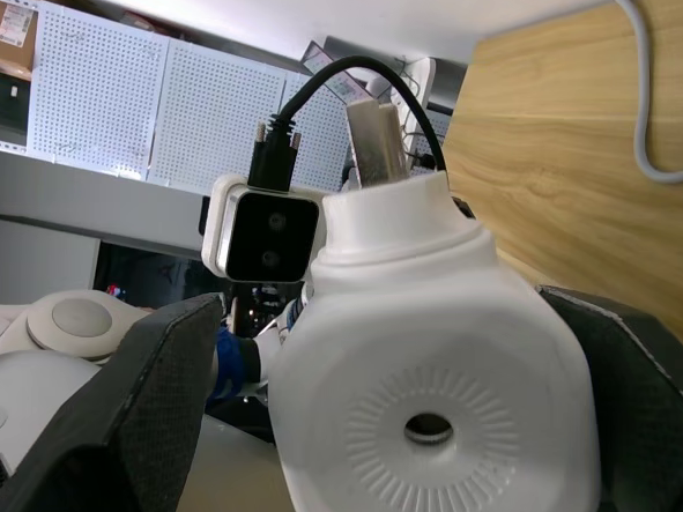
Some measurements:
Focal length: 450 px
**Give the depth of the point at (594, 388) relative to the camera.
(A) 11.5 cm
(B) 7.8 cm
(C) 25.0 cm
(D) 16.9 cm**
(B)

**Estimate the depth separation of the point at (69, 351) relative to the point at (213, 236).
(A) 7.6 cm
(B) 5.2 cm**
(A)

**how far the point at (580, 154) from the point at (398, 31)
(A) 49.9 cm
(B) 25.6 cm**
(A)

